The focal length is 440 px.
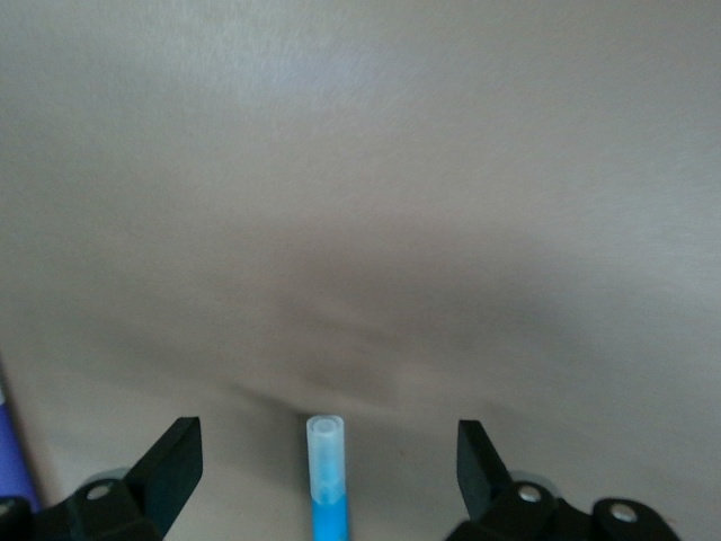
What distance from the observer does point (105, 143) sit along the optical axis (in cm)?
16.1

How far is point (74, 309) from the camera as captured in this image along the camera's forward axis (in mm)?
177

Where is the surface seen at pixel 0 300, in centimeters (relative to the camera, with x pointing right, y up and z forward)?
(-14.8, -1.1, 17.7)

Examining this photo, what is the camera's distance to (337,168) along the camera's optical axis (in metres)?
0.16

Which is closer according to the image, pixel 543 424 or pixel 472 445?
pixel 472 445

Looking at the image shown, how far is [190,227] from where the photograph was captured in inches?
6.61

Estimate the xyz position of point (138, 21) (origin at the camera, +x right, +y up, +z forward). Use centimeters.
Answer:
(-7.8, 8.7, 15.0)

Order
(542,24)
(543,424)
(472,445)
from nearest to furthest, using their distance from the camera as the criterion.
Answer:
(472,445) < (542,24) < (543,424)

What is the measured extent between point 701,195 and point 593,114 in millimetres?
52

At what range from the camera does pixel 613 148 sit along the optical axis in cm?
15.8

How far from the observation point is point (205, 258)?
0.17m

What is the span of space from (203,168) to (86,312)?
0.258ft

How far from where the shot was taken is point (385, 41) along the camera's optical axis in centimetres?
15.1

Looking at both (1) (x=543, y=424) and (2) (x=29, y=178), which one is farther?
(1) (x=543, y=424)

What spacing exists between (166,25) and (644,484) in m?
0.27

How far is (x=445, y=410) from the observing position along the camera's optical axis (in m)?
0.18

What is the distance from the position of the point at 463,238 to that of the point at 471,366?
0.05 m
